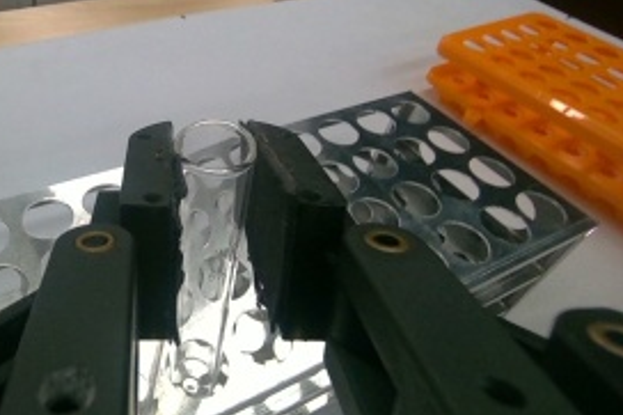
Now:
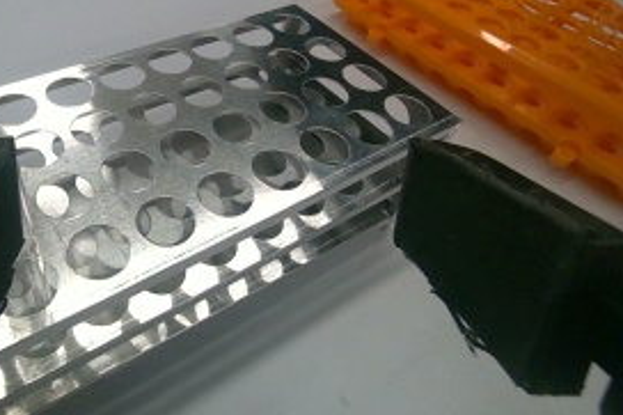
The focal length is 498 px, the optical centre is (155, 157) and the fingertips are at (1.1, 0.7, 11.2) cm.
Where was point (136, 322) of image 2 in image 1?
[270, 412]
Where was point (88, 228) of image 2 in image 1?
[248, 311]
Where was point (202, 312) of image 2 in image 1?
[324, 401]
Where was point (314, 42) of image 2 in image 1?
[435, 131]
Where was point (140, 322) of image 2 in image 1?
[274, 411]
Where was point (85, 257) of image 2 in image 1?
[249, 342]
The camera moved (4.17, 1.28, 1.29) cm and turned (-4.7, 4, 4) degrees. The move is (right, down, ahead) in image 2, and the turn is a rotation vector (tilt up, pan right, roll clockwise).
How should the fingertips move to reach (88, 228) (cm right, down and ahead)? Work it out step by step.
Same point in image 1: (248, 311)
Lens distortion: small
Without the rotation = (248, 311) rotated by (4.7, -4, -4) degrees = (220, 260)
Shift in x = 220 - 88 = 132 px
Pixels from centre = 220 - 155 = 65 px
Depth = (focal length · move right - pixels from centre · move ahead) / shift = (498 · 4.17 - 65 · 1.29) / 132 = (2076.66 - 83.85) / 132 = 1992.81 / 132 = 15.1 cm
Right of the camera = (x - centre x) · depth / focal length = (88 - 155) · 15.1 / 498 = -2.0 cm
Down from the camera = (y - centre y) · depth / focal length = (228 - 157) · 15.1 / 498 = 2.2 cm
Offset = (right, down, depth) - fingertips = (-2.0, 2.2, 15.1) - (1.1, 0.7, 11.2) = (-3.1, 1.5, 3.9) cm
Between the fingers? no
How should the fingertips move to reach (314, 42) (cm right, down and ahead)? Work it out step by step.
Same point in image 1: (435, 131)
Lens distortion: small
Without the rotation = (435, 131) rotated by (4.7, -4, -4) degrees = (389, 74)
Shift in x = 389 - 314 = 75 px
Pixels from centre = 389 - 155 = 234 px
Depth = (focal length · move right - pixels from centre · move ahead) / shift = (498 · 4.17 - 234 · 1.29) / 75 = (2076.66 - 301.86) / 75 = 1774.8 / 75 = 23.7 cm
Right of the camera = (x - centre x) · depth / focal length = (314 - 155) · 23.7 / 498 = 7.6 cm
Down from the camera = (y - centre y) · depth / focal length = (42 - 157) · 23.7 / 498 = -5.5 cm
Offset = (right, down, depth) - fingertips = (7.6, -5.5, 23.7) - (1.1, 0.7, 11.2) = (6.5, -6.2, 12.5) cm
Between the fingers? no
